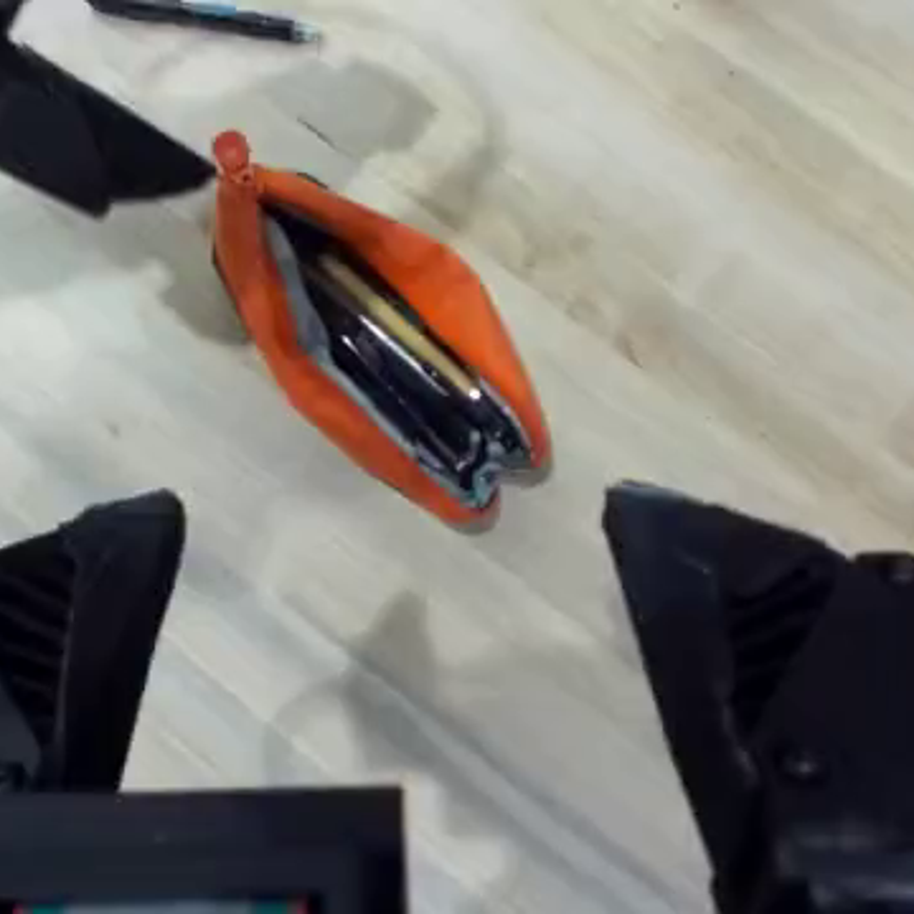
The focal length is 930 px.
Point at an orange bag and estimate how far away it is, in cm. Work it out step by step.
Location: (397, 255)
Edges: (289, 402), (435, 242)
Apparent size = sqrt((435 - 289)^2 + (402 - 242)^2) = 217 px
True size: about 11.4 cm
Depth = focal length * true size / apparent size = 930 * 11.4 / 217 = 48.9 cm
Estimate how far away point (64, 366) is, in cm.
53.9
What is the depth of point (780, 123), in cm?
54.2
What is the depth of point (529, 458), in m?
0.479
